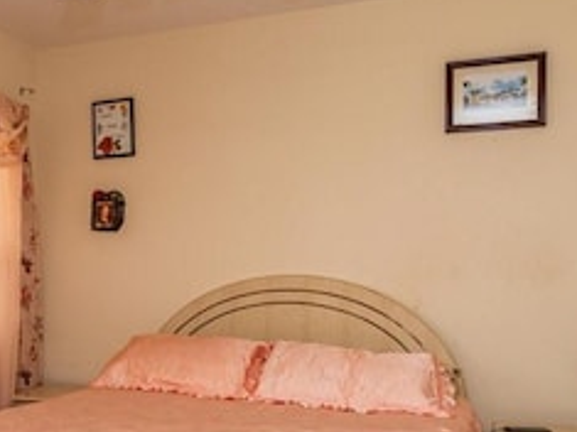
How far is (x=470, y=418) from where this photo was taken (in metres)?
2.99

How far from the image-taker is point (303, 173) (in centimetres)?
377

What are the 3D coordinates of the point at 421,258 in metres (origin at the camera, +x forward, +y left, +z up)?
(3.61, -0.57, -0.21)

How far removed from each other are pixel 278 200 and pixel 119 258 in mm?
933

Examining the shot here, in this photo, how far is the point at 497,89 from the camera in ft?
11.8

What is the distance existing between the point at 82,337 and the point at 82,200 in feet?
2.55

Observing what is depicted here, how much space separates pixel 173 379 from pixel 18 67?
6.54 ft

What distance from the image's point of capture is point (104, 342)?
3.96m

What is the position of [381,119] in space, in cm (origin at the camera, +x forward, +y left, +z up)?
(371, -40, 44)

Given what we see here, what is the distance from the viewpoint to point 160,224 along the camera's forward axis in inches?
155

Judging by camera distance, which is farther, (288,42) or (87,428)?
(288,42)

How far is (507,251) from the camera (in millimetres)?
3540

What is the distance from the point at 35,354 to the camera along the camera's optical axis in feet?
12.7

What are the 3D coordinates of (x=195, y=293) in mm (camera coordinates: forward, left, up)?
(3842, 496, -406)

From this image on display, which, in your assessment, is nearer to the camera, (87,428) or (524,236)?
(87,428)

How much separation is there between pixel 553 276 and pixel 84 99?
251 centimetres

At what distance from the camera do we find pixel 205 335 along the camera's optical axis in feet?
12.3

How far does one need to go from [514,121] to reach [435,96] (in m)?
0.35

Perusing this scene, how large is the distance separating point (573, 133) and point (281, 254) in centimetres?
134

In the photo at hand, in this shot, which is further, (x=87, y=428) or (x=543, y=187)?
(x=543, y=187)

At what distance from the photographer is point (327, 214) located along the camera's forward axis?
373 centimetres
